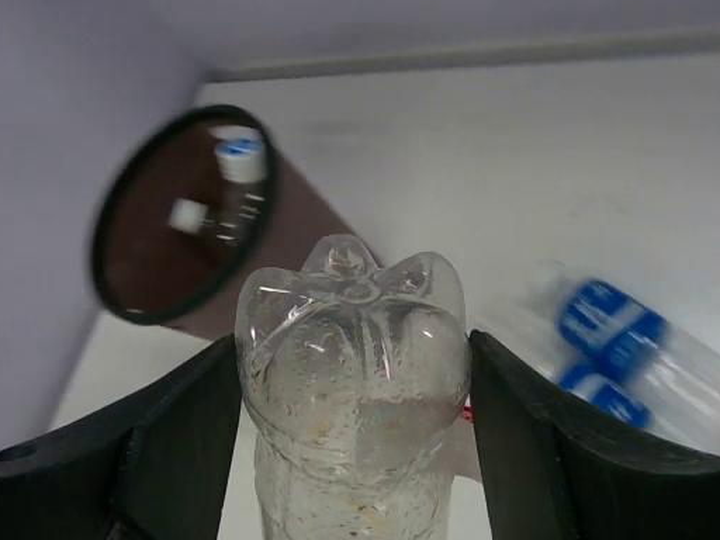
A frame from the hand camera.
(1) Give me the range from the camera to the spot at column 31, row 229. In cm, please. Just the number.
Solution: 76.5
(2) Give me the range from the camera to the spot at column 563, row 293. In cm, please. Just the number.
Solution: 52.1
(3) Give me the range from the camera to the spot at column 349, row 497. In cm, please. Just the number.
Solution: 16.6
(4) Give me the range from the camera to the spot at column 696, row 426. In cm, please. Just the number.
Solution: 41.4
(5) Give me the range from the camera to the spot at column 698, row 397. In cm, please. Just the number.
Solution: 42.7
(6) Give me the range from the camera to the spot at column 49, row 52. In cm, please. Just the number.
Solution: 74.7
